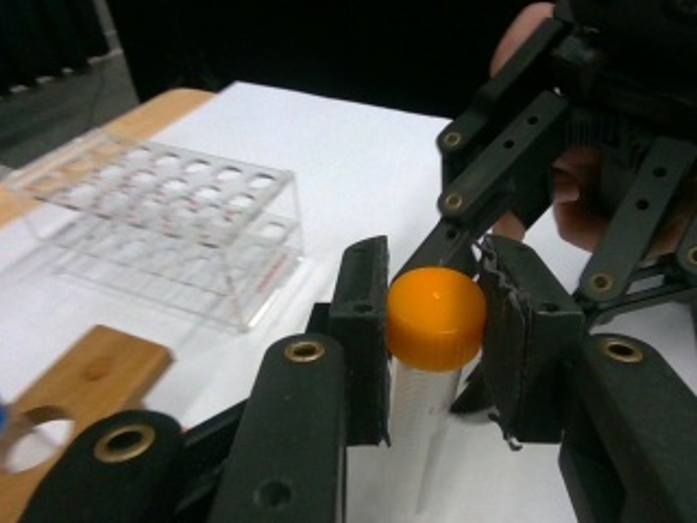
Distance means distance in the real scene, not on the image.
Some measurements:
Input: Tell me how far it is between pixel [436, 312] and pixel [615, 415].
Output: about 4.2 cm
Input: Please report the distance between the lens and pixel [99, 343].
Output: about 18.9 cm
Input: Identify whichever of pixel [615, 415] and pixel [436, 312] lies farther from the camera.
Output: pixel [436, 312]
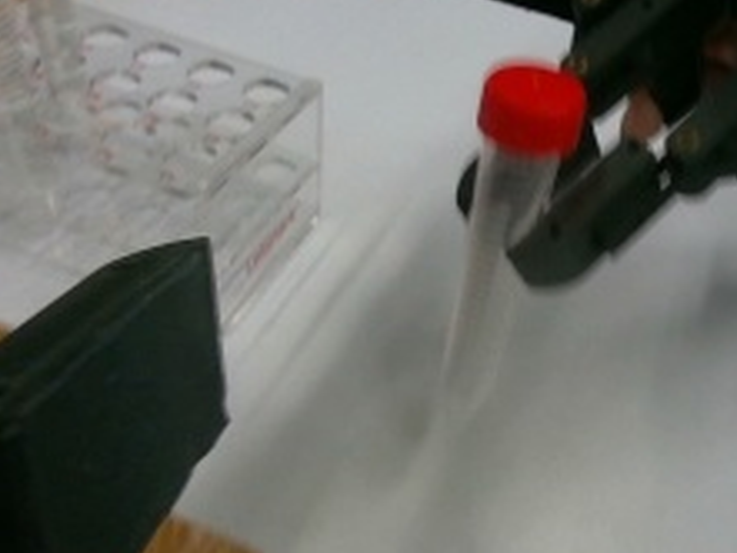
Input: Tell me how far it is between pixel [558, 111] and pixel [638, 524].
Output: about 16.8 cm
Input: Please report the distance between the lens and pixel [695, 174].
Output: about 15.1 cm
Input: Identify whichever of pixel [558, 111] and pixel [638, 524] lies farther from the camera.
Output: pixel [638, 524]
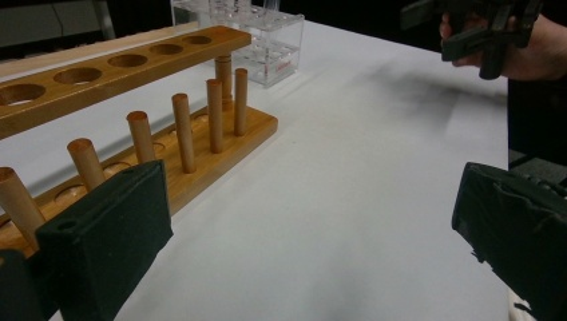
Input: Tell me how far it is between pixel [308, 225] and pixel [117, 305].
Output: about 14.8 cm
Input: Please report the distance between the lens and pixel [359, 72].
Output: about 42.7 cm
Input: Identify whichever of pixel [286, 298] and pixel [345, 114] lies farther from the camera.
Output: pixel [345, 114]
